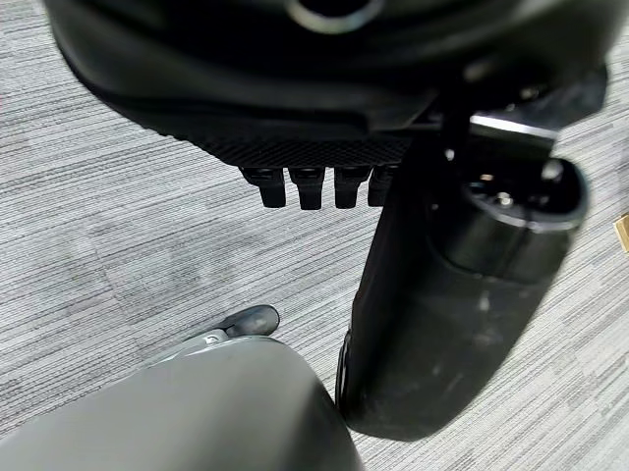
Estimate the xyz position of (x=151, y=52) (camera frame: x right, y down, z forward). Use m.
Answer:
(-0.029, -0.032, 0.049)

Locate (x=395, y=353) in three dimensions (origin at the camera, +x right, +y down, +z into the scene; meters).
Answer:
(0.016, 0.025, 0.070)

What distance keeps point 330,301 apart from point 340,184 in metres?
0.501

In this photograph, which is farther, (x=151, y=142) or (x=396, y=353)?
(x=151, y=142)

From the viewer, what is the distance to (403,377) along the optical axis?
7.2 centimetres

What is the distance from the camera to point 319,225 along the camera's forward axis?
63.0 centimetres

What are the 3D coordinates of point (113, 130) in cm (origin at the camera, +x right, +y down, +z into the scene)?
(-37.6, -20.6, 51.7)

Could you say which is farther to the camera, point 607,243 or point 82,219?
point 607,243

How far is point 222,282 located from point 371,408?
1.703 ft

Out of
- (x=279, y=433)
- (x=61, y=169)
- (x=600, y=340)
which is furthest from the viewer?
(x=600, y=340)

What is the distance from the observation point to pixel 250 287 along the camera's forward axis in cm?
57.6

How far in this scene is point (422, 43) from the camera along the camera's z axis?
0.044m

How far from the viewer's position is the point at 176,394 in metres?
0.120

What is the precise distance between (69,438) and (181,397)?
0.040 metres

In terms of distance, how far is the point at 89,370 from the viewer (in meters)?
0.493

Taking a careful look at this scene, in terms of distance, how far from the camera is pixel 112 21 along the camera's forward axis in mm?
45

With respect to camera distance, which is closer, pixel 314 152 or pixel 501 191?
pixel 501 191

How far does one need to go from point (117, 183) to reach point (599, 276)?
1.259 metres

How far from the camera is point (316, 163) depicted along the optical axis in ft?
0.291

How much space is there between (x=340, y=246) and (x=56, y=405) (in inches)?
21.99

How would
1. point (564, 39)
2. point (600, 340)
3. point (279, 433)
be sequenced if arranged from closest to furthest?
1. point (564, 39)
2. point (279, 433)
3. point (600, 340)

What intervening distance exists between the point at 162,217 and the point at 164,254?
0.067 meters

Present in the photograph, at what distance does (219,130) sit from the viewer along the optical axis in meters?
0.072
